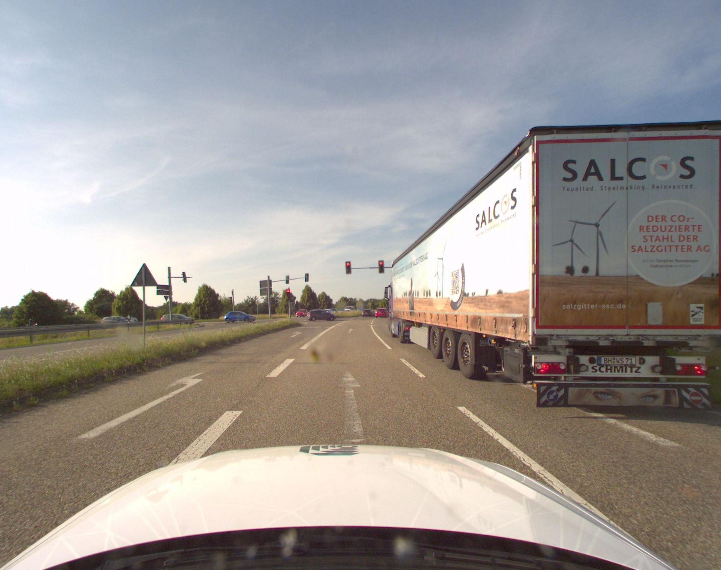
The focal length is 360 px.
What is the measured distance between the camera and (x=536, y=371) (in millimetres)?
5813

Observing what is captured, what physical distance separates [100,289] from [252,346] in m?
80.3

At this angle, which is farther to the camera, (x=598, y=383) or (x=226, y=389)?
(x=226, y=389)

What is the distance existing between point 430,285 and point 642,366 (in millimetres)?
5860

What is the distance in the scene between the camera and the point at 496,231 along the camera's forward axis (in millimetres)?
6504

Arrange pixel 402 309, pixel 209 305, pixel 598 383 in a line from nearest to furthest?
pixel 598 383 → pixel 402 309 → pixel 209 305

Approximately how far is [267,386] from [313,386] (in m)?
0.95

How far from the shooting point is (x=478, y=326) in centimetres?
713

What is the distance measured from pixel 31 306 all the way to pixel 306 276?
5045 centimetres

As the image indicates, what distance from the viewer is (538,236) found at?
5206mm

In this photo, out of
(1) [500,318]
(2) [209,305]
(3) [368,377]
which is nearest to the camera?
(1) [500,318]

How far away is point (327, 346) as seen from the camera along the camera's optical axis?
587 inches

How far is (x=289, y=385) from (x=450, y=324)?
4.24 m

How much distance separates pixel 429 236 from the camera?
11165 millimetres

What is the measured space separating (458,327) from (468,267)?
4.67 ft

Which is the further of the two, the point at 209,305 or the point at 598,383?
the point at 209,305

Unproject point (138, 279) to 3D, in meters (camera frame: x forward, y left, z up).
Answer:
(10.62, 7.04, 0.17)

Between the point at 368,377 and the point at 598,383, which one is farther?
the point at 368,377

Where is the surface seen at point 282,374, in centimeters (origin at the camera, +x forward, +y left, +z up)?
(828, 189, -212)

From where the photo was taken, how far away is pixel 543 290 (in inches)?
203

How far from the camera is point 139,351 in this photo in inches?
385

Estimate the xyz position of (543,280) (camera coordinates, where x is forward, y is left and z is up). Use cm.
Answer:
(517, -247, 4)

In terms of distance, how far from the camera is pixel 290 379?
7.68m
